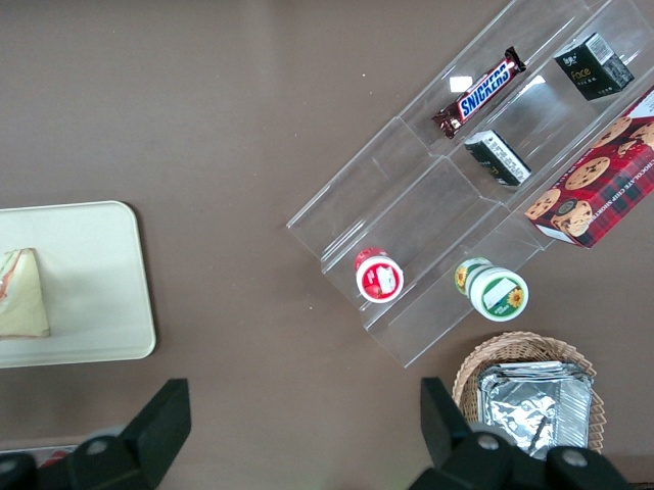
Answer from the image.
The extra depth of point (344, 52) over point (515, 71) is 84 millimeters.
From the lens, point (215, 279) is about 638 millimeters away.
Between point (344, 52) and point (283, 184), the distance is 206 millimeters.
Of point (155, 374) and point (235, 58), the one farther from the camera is point (155, 374).
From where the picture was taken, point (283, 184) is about 610 millimeters away.
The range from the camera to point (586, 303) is 629 millimeters.
